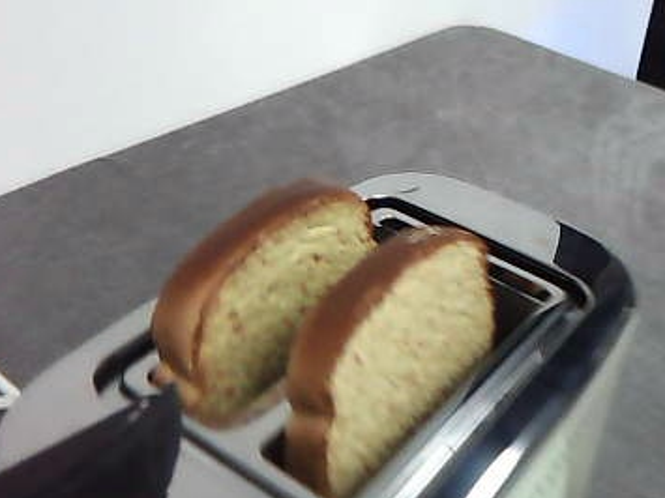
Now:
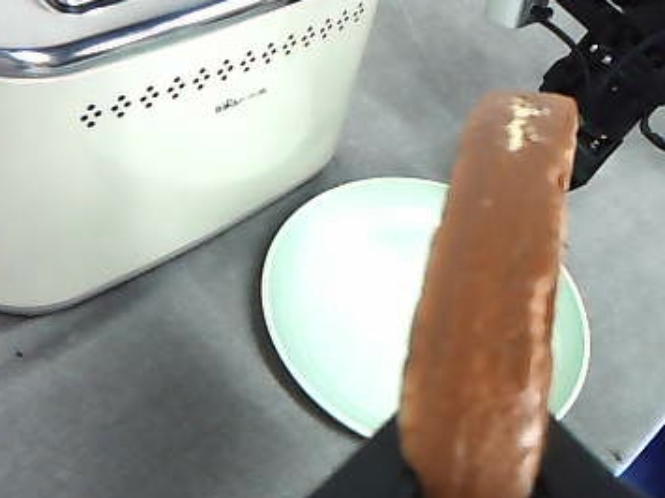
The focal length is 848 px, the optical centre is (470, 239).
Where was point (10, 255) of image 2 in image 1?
out of view
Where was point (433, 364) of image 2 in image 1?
moved
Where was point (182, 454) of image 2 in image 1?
out of view
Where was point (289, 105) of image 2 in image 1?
out of view
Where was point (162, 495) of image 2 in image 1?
out of view
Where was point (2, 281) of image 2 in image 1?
out of view
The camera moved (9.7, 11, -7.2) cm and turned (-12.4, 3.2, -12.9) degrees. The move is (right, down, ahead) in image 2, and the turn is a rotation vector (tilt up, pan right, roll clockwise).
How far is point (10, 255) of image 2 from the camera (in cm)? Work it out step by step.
In image 1: out of view, so can't triangulate
Depth by eye ≈ 39.7 cm
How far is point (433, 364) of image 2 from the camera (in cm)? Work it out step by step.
In image 1: it moved, so can't triangulate
Depth by eye ≈ 9.4 cm
